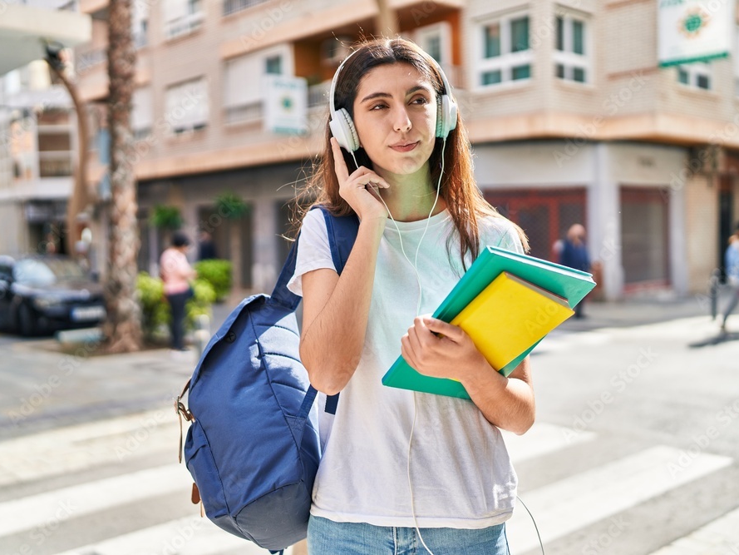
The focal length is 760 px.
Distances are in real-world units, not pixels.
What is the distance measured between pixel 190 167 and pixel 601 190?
504 inches

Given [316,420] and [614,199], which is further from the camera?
[614,199]

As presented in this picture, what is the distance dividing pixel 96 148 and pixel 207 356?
31475 mm

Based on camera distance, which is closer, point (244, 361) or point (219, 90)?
point (244, 361)

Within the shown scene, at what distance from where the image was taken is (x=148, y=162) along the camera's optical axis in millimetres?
25990

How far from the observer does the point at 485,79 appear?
18.0 m

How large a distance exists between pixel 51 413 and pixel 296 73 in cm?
1573

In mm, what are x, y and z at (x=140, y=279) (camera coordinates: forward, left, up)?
(12362, 3714, -27)

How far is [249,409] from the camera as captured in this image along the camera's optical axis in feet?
5.18

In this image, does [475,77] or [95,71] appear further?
[95,71]

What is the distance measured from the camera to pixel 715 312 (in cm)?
1306

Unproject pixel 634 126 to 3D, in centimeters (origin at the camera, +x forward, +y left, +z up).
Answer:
(1747, -609, 347)

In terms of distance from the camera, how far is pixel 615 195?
708 inches

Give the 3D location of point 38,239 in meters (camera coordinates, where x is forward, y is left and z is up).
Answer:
(36.86, 15.96, 1.84)

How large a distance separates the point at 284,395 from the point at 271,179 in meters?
21.5

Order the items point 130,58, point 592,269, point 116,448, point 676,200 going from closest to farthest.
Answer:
point 116,448, point 130,58, point 592,269, point 676,200

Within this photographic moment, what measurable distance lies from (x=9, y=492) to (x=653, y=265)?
17.8 meters

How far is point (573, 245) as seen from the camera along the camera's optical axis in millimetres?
14458

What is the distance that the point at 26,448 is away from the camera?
244 inches

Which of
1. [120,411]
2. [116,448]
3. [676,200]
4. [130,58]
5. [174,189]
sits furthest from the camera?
[174,189]

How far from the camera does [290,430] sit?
157 centimetres

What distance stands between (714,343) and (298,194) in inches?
411

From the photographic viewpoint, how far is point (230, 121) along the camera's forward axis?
75.8ft
